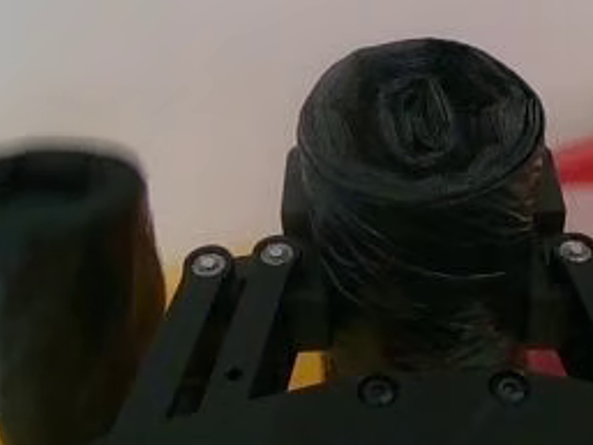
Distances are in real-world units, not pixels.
The direct distance between the point at (245, 199) and the point at (77, 395) works out to 19 cm.
The distance between the lens and the point at (139, 441) is 12 cm.
When the point at (245, 199) and the point at (77, 395) are compared by camera distance, the farther is the point at (245, 199).
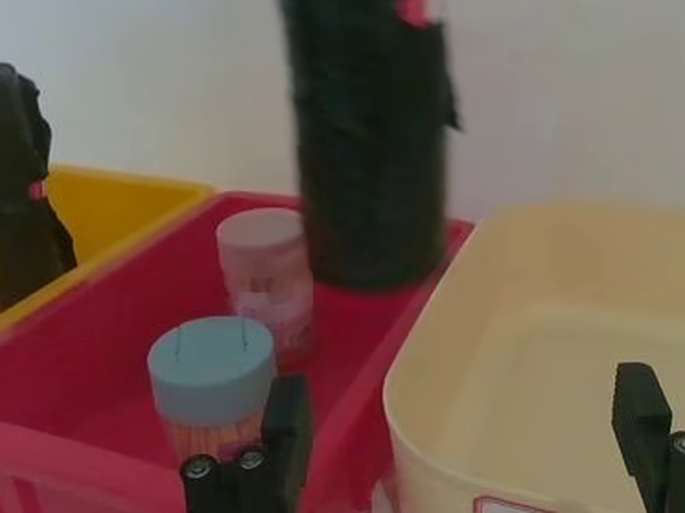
The direct distance between the point at (247, 173) and the point at (429, 502) works out to 41 cm.
The distance between the lens and the point at (406, 206) is 23 cm.
When the point at (139, 376) and the point at (155, 118) are compared by camera distance, the farther is the point at (155, 118).
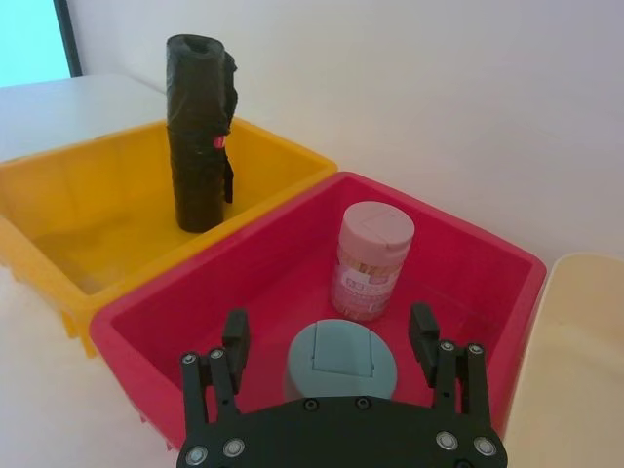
The direct distance between the point at (145, 340) and the point at (146, 100) works out to 50 cm.
The distance between the lens and the point at (426, 167) is 41 cm.
When the point at (145, 340) and the point at (471, 144) are compared by camera distance, the farther is the point at (471, 144).
